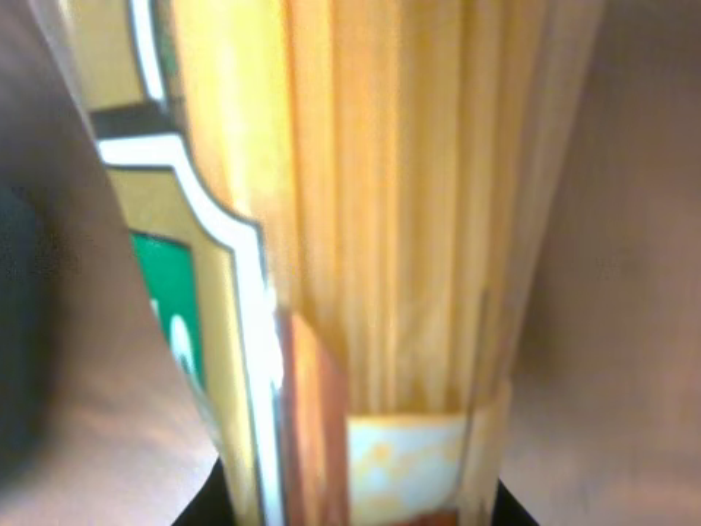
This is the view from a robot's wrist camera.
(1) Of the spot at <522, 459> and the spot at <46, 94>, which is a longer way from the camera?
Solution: The spot at <46, 94>.
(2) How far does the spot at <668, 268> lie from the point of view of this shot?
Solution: Around 19.3 cm.
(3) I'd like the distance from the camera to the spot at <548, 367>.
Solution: Around 20.7 cm.
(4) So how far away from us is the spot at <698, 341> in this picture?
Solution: Around 19.0 cm.
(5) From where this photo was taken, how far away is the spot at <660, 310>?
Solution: Around 19.4 cm.
